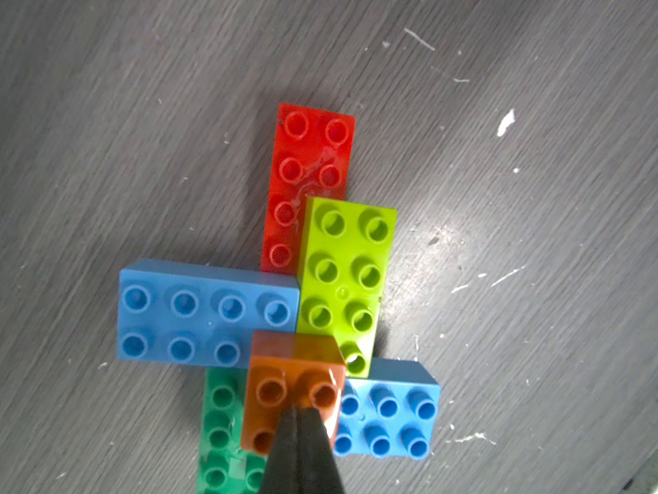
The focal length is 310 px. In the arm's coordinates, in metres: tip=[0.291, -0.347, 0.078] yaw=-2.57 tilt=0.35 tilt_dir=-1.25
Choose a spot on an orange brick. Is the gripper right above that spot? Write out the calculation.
Orange brick: pixel (292, 359)
Where the gripper would land: (282, 343)
Error right in the image ≈ 0.000 m
Error up in the image ≈ 0.020 m, after correcting for the viewing angle (in raw pixels, the point is below the landing spot)
Image right, in the arm's axes = (cos(yaw), sin(yaw)) = (cos(-2.57), sin(-2.57)) = (-0.841, -0.541)
Image up, in the arm's axes = (-sin(yaw), cos(yaw)) = (0.541, -0.841)
Move = error right * image right + error up * image up = 0.000 * (-0.841, -0.541) + 0.020 * (0.541, -0.841) = (0.011, -0.017) m
New position = tip + move = (0.291, -0.347) + (0.011, -0.017) = (0.302, -0.364) m
Length of the move = sqrt(0.011^2 + (-0.017)^2) = 0.02025 m
Lined up (within 0.02 m)? 0.02025 >= 0.02, so no
